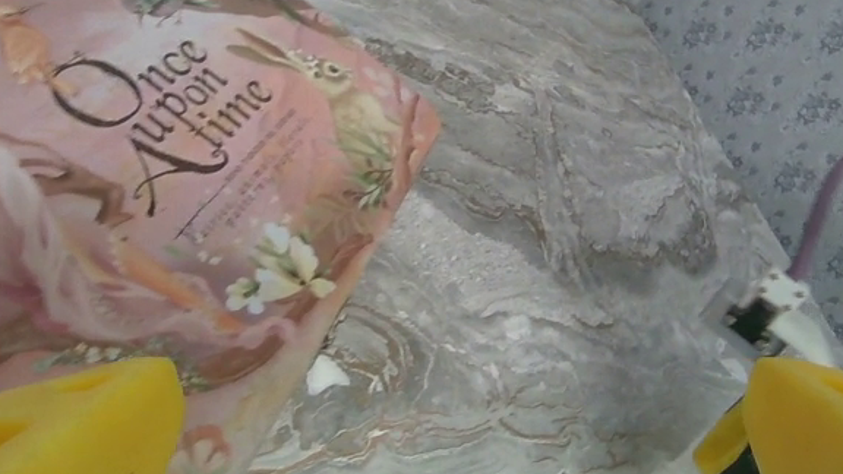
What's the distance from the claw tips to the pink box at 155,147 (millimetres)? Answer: 150 mm.
